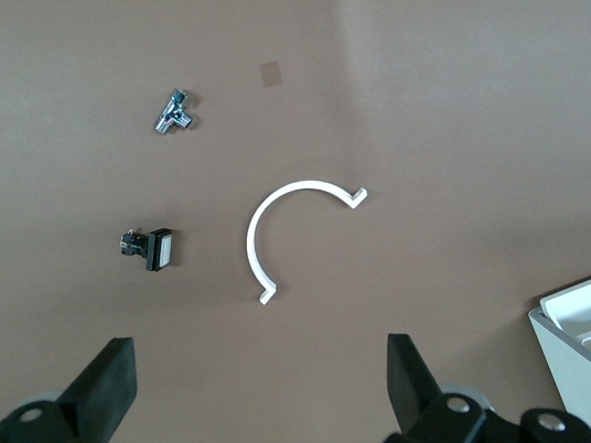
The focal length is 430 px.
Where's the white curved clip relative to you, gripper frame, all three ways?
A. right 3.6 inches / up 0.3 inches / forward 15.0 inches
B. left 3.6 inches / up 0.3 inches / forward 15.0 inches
A
